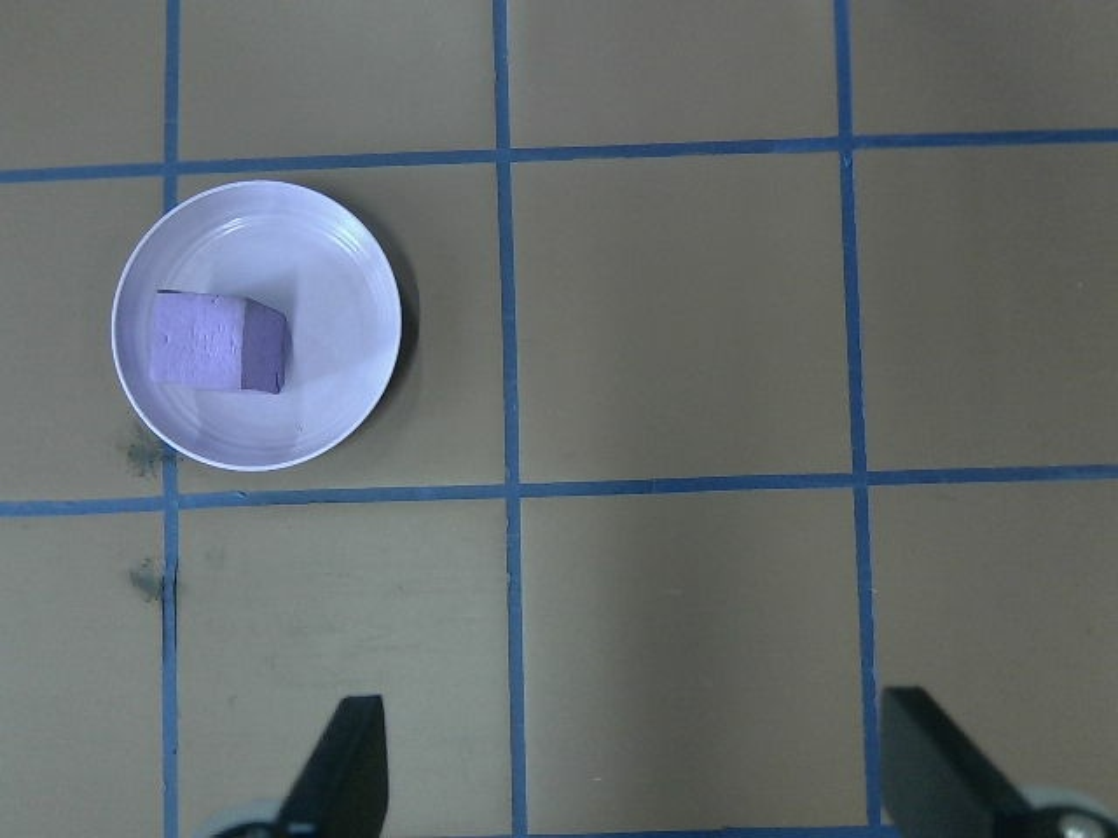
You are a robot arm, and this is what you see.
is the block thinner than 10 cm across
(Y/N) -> Y
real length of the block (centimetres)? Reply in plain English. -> Around 8.4 cm, longest side.
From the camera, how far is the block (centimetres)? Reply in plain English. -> 50.5 cm or so.
